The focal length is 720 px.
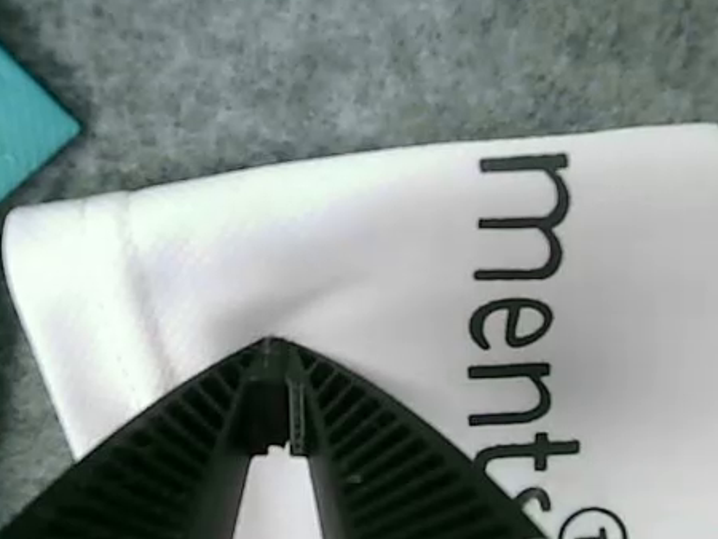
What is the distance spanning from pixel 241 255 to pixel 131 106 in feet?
0.091

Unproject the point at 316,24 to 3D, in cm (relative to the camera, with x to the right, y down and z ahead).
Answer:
(-0.6, -3.5, 10.3)

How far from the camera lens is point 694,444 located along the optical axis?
128 millimetres

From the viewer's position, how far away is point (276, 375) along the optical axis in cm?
10.9

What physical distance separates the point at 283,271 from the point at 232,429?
24mm

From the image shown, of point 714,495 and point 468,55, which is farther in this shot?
point 714,495

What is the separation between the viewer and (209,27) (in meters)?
0.102

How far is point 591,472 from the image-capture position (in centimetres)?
12.8

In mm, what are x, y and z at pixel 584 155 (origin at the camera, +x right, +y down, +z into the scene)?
(33, -17, 110)

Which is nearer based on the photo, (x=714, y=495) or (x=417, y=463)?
(x=417, y=463)

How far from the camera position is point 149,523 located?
0.282 ft

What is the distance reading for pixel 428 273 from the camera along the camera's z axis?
11.3 cm

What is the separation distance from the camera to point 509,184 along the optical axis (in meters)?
0.110

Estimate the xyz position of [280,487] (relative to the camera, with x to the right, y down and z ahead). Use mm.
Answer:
(-14, 37, 126)

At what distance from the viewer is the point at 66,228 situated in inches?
4.11

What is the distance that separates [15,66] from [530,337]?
8.8cm

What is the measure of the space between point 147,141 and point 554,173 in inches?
2.41

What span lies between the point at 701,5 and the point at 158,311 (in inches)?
3.57

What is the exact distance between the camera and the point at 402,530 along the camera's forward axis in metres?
0.088

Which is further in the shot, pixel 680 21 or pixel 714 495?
pixel 714 495
